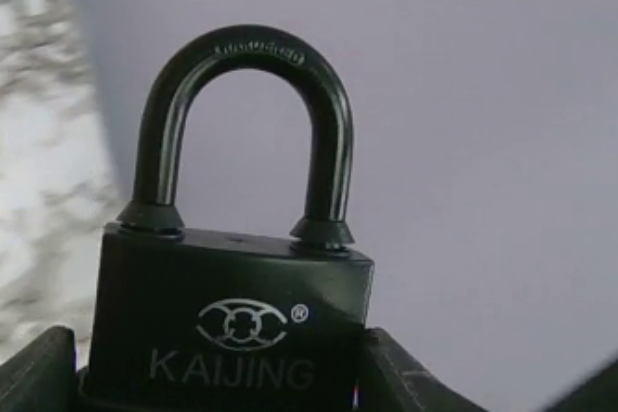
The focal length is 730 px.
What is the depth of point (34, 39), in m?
0.56
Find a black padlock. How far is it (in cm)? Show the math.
Pixel: (218, 390)
Endpoints: (103, 249), (371, 275)
Size in the image = √((371 - 103)² + (275 - 249)²) = 269 px
True size ≈ 5.0 cm
Distance = focal length · true size / size in the image = 730 · 5.0 / 269 = 13.6 cm
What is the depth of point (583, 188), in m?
0.54
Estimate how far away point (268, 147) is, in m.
0.63
